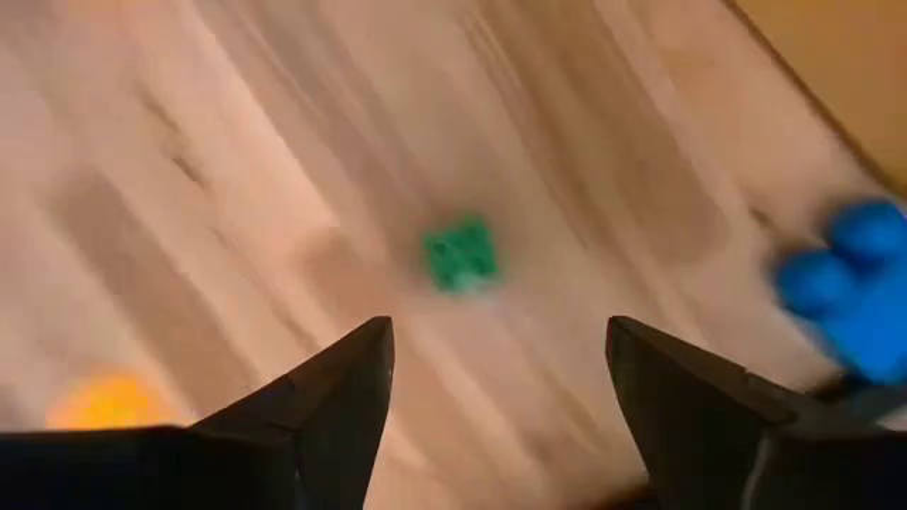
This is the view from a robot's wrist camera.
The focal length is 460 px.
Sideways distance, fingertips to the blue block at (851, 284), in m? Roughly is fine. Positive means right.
0.16
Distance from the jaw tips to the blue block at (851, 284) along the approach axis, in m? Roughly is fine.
0.08
